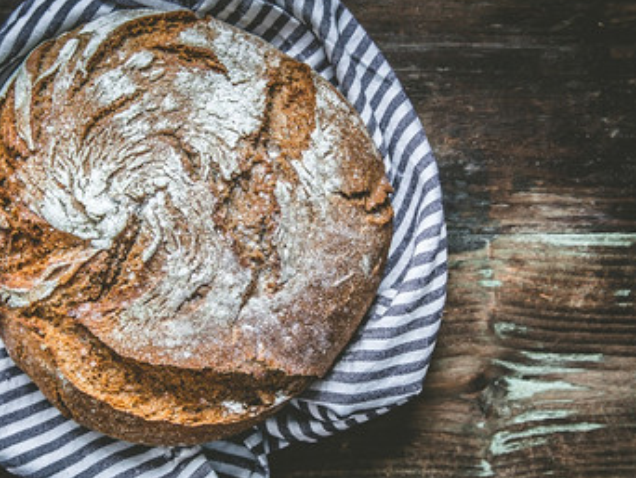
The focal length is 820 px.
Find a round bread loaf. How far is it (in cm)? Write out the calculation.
Pixel: (175, 224)
Opposite edges: (97, 19), (250, 424)
Size in pixels = √((250 − 97)² + (424 − 19)²) = 433 px
True size ≈ 24.0 cm
Distance = focal length × true size / size in pixels = 820 × 24.0 / 433 = 45.5 cm
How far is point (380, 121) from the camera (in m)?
0.528
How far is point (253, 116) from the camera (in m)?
0.460
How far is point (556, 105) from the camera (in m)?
0.570
